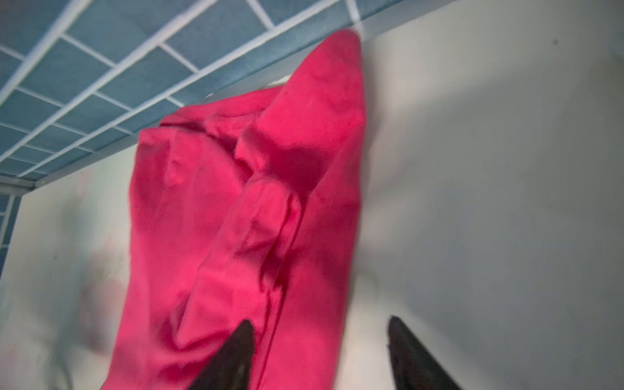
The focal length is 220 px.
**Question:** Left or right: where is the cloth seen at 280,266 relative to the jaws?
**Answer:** Left

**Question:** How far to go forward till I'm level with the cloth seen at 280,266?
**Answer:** 0.029 metres

